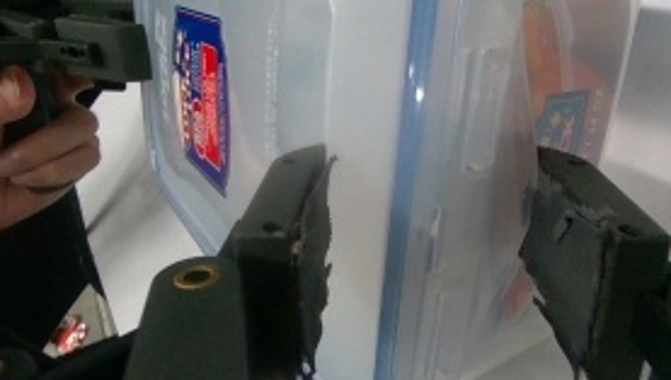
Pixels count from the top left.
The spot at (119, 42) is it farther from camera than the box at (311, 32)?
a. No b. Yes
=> b
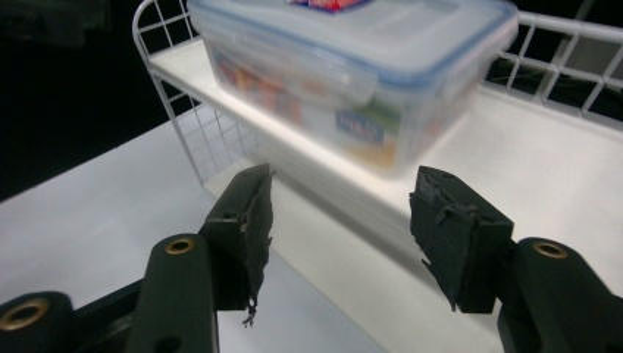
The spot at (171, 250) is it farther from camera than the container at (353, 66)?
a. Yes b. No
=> b
